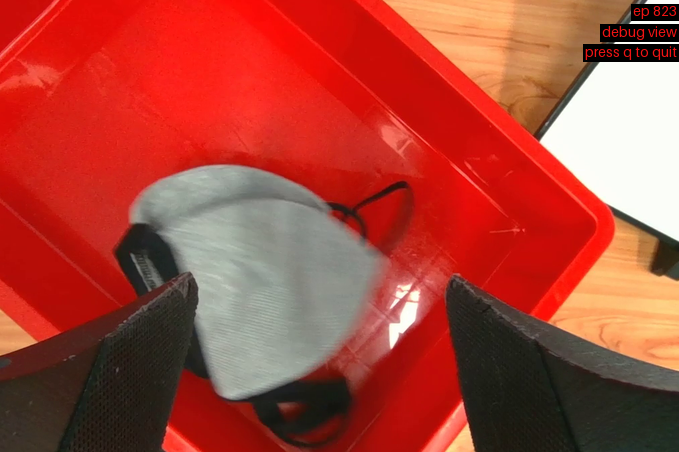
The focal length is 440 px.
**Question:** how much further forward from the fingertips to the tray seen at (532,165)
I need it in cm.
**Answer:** 13.5

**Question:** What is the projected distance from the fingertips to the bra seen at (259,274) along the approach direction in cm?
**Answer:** 7.9

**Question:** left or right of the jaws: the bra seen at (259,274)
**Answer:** left

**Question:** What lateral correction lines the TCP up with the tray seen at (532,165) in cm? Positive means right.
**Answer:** 13.8

